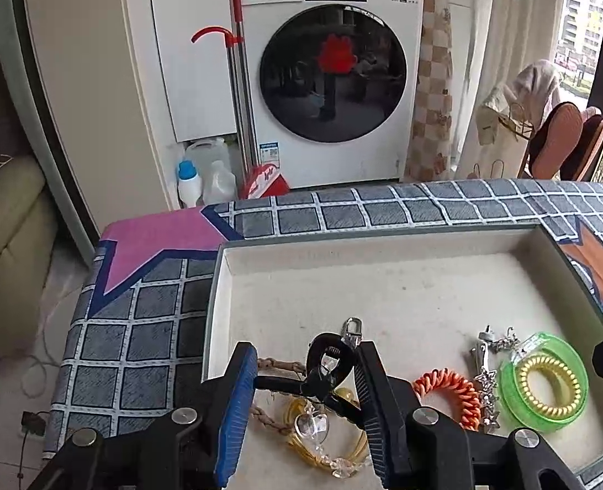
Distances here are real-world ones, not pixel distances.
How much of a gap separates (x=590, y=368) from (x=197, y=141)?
1223 millimetres

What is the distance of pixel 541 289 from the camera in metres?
0.248

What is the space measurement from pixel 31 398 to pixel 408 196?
107.7 centimetres

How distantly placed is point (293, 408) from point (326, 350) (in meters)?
0.083

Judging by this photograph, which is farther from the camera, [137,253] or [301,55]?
[301,55]

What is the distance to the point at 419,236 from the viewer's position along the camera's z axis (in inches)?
10.36

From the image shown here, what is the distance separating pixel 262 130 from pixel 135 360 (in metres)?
1.008

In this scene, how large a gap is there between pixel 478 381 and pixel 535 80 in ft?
3.023

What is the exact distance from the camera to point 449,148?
1305 mm

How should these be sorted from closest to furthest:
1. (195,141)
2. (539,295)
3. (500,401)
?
1. (500,401)
2. (539,295)
3. (195,141)

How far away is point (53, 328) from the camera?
2.848ft

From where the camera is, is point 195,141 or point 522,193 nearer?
point 522,193

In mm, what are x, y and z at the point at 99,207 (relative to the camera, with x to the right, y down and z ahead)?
(-587, -115, 865)

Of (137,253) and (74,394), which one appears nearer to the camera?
(74,394)

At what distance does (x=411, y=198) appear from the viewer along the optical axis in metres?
0.347

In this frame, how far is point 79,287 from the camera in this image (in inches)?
39.36

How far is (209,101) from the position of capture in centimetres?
104.0

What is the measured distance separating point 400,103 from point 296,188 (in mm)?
511

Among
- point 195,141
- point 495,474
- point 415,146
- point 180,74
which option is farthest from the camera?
point 415,146

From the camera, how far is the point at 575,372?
173mm

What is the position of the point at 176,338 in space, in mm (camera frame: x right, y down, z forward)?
(-92, 68, 233)

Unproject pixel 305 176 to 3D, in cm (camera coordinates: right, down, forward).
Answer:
(1.5, -25.8, 126.9)

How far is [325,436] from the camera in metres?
0.173
